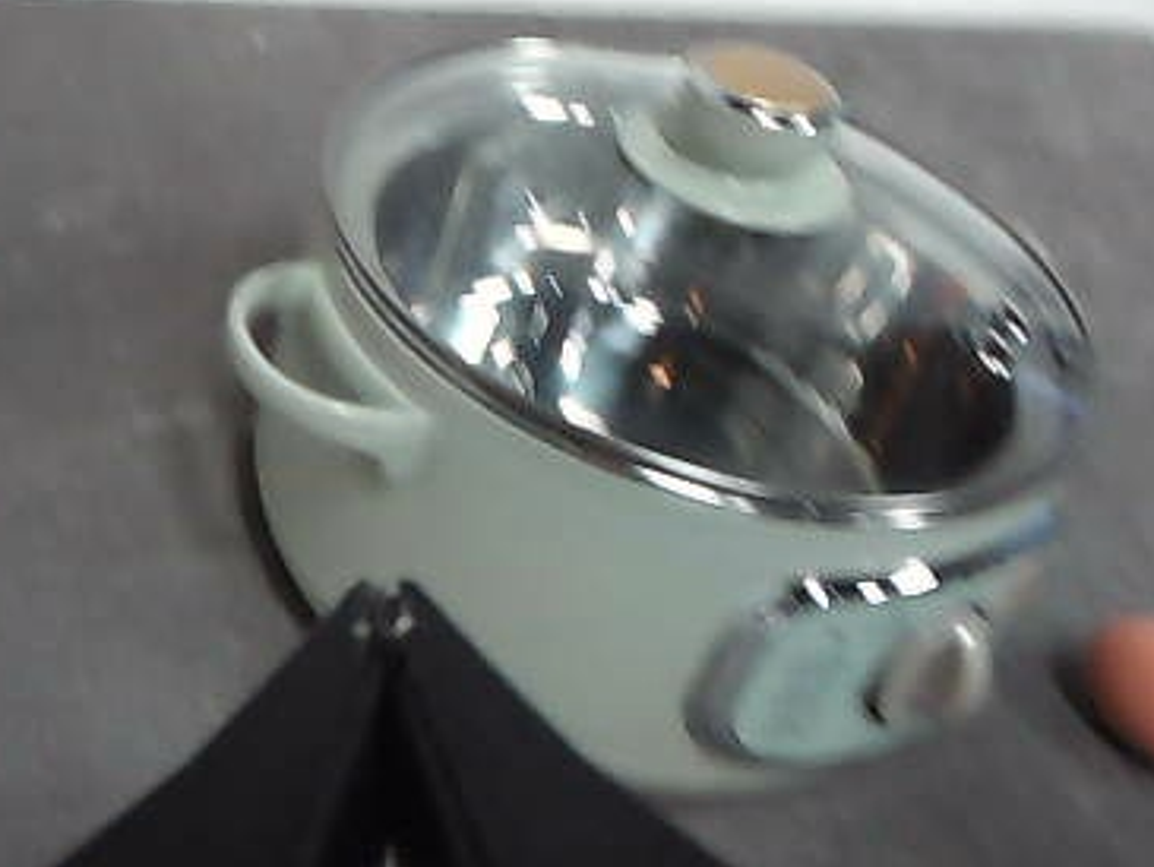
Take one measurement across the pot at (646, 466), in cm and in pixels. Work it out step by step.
Physical span ≈ 21.4 cm
Edge pixels: (327, 206), (1024, 593)
Span in the image = √((1024 − 327)² + (593 − 206)²) = 797 px
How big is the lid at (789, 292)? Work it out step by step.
Physical span ≈ 23.5 cm
Edge pixels: (333, 133), (1082, 395)
Span in the image = √((1082 − 333)² + (395 − 133)²) = 794 px
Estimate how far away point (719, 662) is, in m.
0.369
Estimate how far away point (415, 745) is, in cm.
10.2
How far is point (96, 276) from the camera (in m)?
0.590
